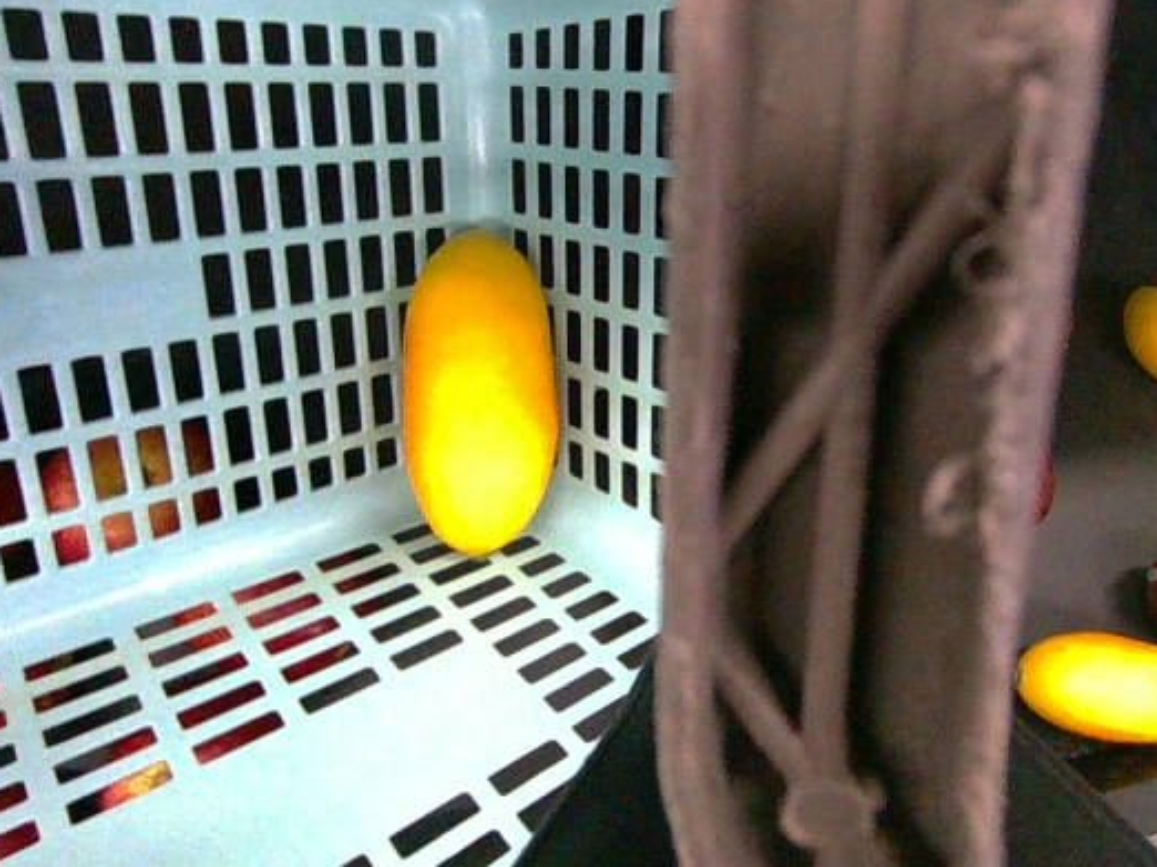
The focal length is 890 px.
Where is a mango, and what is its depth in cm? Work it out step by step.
Location: (479, 393)
Endpoints: (480, 229), (480, 555)
Size in pixels = 555 - 229 = 326 px
True size ≈ 11.4 cm
Distance from the camera = focal length · true size / size in pixels = 890 · 11.4 / 326 = 31.1 cm
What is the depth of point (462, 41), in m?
0.31
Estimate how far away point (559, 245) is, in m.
0.31
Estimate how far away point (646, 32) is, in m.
0.26
